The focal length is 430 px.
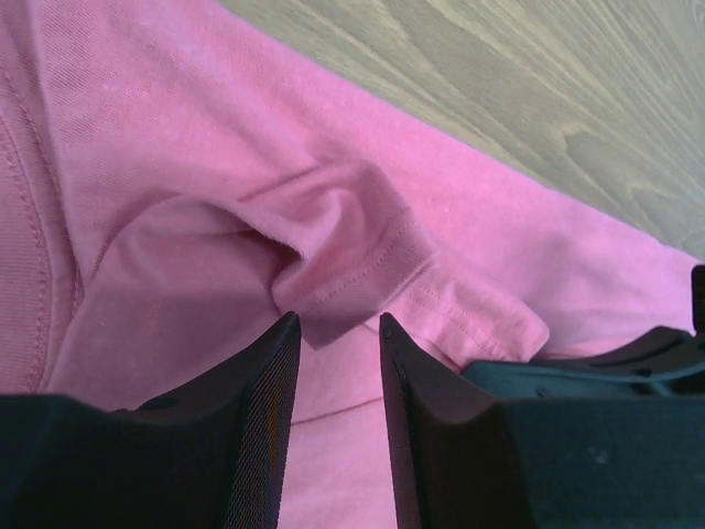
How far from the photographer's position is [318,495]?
0.620ft

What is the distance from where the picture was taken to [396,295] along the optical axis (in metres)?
0.157

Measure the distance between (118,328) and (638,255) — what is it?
0.371m

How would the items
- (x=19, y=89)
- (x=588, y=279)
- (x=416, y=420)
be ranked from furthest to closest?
(x=588, y=279)
(x=19, y=89)
(x=416, y=420)

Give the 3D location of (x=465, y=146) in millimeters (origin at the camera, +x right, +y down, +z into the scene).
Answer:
(55, -62, 217)

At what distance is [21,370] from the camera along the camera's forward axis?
0.126 meters

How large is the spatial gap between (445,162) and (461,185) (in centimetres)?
1.5

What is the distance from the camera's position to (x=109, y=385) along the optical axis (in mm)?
132

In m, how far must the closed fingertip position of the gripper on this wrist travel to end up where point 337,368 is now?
0.047

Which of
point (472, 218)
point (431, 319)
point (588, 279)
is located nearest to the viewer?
point (431, 319)

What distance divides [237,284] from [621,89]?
1.028 ft

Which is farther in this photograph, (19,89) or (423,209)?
(423,209)

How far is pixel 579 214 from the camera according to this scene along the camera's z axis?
28.5 centimetres

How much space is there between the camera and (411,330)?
0.193 meters

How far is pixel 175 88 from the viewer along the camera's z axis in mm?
140

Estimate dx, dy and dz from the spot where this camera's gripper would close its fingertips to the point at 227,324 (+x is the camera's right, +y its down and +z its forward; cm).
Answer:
(-3.8, 0.0, 0.1)

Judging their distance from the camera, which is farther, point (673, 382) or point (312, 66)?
point (673, 382)

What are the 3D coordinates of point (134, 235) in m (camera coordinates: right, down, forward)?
(-0.068, -0.011, 0.132)

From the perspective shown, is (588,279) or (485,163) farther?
(588,279)

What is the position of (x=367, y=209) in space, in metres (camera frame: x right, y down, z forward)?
(0.005, -0.023, 0.164)

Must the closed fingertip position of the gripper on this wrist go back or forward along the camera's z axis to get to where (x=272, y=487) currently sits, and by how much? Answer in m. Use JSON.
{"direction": "back", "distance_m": 0.047}

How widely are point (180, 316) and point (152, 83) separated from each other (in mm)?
75

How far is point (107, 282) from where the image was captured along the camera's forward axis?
0.130 meters

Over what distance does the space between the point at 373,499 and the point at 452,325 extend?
9.1cm

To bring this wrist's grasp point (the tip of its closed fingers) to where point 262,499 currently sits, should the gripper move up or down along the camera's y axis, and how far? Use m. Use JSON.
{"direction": "down", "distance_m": 0.030}

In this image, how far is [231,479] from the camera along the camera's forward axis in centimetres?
6.9

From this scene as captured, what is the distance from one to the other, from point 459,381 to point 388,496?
14.6 centimetres
